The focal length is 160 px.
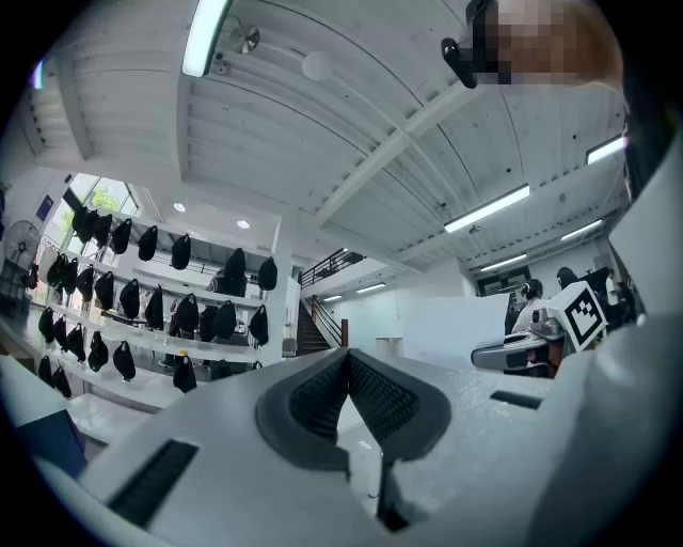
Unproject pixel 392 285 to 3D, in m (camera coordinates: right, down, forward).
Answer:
(1.476, 0.483, 4.747)

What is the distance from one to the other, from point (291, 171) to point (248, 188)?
0.671 metres

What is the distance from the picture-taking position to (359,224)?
2560mm

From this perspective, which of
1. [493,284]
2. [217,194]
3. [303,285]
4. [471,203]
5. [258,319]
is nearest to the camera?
[258,319]

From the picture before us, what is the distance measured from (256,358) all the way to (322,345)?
3.572 metres

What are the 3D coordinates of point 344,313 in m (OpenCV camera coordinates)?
(0.024, 1.661, 5.974)

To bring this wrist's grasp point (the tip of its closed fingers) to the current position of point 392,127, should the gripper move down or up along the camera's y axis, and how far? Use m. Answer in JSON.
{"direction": "up", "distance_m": 1.344}

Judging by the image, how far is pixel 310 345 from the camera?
13.157 ft

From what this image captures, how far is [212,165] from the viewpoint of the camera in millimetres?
1354

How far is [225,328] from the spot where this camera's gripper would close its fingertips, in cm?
115.2

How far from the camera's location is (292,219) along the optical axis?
6.716 feet

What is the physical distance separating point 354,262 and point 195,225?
168.84 inches

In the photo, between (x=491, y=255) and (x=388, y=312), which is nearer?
(x=491, y=255)

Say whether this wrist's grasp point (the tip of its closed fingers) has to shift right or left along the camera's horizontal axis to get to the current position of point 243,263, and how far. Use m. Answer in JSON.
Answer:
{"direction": "left", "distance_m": 0.768}

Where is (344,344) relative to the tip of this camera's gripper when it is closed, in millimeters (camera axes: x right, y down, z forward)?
(9, 1932, 3930)

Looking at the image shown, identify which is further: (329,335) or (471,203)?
(329,335)

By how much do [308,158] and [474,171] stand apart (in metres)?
1.905

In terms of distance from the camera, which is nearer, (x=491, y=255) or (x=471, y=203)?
(x=471, y=203)

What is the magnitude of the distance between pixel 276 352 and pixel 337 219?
6.508 ft

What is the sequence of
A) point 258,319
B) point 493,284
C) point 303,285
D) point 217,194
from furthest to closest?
point 303,285 > point 493,284 > point 217,194 > point 258,319

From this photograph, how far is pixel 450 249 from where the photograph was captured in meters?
3.198

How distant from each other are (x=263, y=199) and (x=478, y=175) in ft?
9.004

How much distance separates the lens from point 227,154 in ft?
4.208

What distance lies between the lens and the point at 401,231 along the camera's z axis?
2685 mm

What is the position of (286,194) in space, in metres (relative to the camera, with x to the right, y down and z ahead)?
(-0.748, -0.985, 1.936)

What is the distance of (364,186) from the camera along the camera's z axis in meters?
1.826

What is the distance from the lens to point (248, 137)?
1157mm
